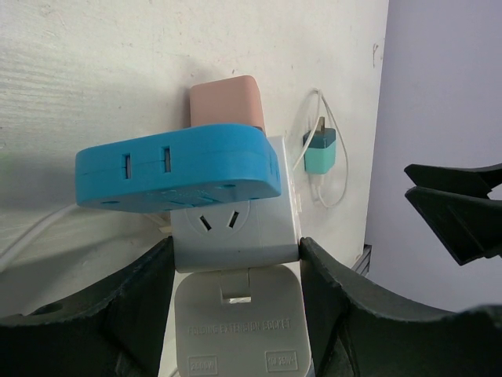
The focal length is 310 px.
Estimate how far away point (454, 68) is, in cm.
65.1
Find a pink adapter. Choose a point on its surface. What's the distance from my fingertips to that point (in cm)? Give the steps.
Where the fingertips would meet: at (239, 241), depth ≈ 14.8 cm
Pink adapter: at (226, 103), depth ≈ 17.6 cm
Ahead = object depth - fingertip depth = 17.6 - 14.8 = 2.8 cm
Right of the fingertips ≈ -0.9 cm
Down from the fingertips ≈ -7.5 cm
Distance = sqrt(ahead^2 + right^2 + down^2) = sqrt(2.8^2 + (-0.9)^2 + (-7.5)^2) = 8.1 cm
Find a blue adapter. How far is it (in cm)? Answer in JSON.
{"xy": [176, 165], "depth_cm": 9.1}
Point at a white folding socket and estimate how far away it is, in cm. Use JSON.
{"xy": [236, 228], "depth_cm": 13.9}
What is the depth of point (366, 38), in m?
0.531
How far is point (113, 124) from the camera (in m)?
0.148
